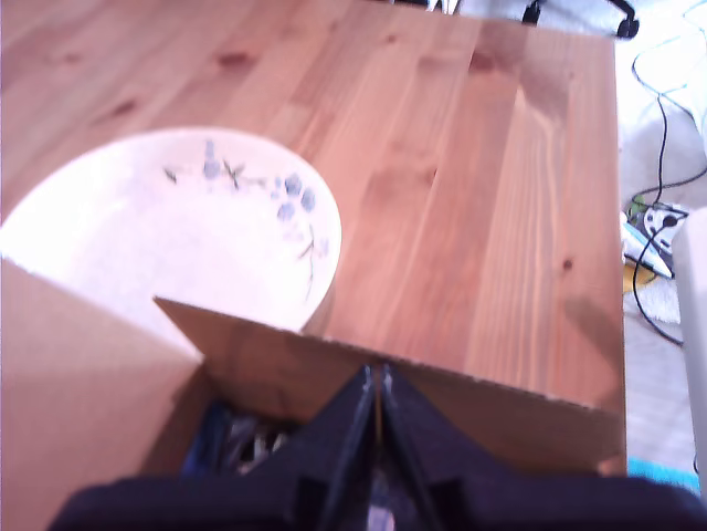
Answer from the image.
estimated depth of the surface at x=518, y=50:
48.1 centimetres
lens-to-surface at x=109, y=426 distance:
15.8 centimetres
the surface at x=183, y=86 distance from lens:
43.5 centimetres
